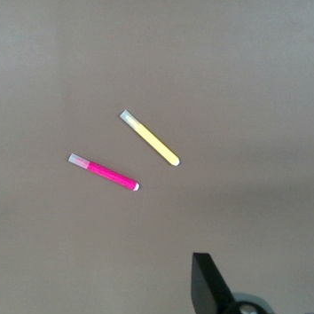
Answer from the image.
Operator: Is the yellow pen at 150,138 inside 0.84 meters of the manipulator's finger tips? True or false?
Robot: true
